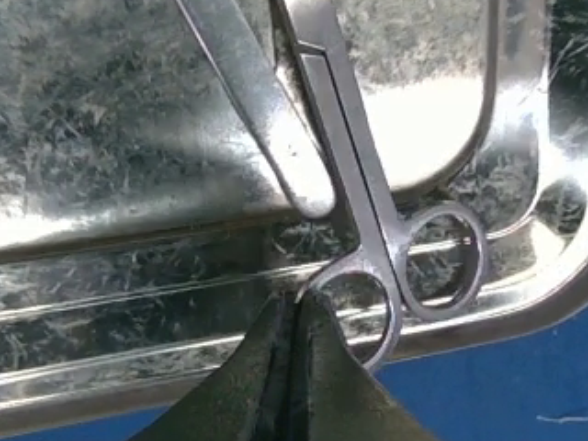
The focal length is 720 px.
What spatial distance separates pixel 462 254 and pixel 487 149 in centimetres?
2.7

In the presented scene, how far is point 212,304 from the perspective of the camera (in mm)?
167

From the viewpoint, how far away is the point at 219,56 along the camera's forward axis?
0.476ft

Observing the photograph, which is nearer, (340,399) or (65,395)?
(340,399)

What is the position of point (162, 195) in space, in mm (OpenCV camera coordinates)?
(-28, -5, 154)

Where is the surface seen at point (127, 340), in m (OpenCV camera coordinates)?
(-0.037, 0.027, 0.166)

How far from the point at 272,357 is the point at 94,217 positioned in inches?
2.51

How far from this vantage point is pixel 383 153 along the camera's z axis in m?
0.16

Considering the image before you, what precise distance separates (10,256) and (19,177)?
1.8 cm

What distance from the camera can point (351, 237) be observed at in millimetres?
166

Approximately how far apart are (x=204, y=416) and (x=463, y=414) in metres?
0.12

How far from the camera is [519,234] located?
0.573 ft

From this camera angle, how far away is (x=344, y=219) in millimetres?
164

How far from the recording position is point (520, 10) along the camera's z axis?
0.503ft

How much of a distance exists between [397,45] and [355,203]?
3.6 centimetres

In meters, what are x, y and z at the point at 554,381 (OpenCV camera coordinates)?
(0.071, 0.044, 0.193)

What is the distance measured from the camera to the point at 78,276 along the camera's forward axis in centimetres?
15.8

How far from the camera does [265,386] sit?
0.314 feet

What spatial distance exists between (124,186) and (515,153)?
9.0cm

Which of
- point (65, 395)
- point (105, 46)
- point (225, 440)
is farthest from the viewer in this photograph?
point (65, 395)

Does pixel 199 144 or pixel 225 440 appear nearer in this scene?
pixel 225 440

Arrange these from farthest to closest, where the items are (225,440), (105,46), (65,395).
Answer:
(65,395)
(105,46)
(225,440)

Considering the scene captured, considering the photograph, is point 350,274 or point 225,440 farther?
point 350,274
